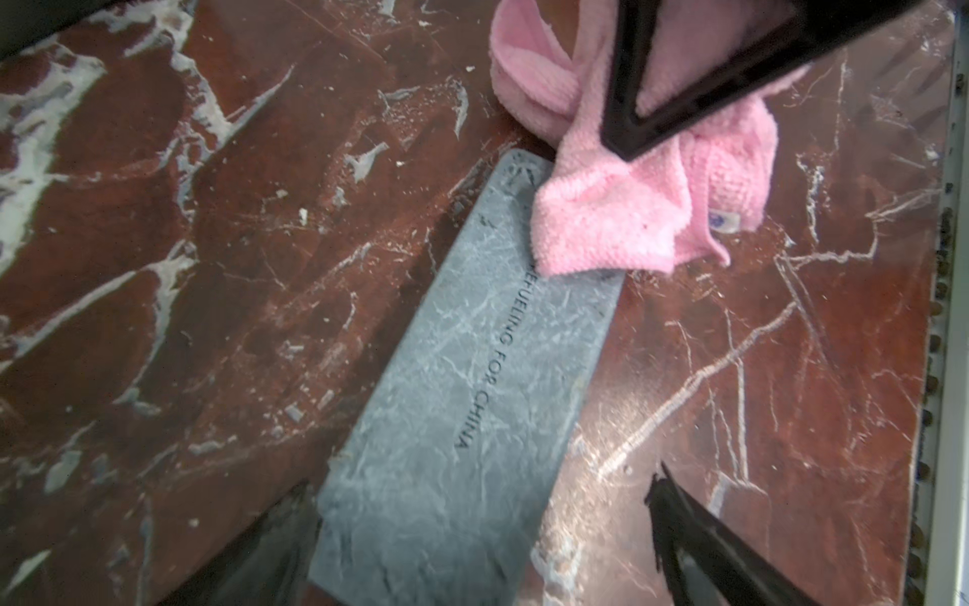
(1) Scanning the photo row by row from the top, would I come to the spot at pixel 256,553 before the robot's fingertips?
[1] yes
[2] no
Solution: 2
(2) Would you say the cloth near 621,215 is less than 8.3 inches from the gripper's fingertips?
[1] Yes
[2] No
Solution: 1
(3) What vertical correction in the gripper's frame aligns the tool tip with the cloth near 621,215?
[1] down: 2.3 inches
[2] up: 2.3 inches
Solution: 2
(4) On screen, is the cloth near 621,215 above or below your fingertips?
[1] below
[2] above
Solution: 2
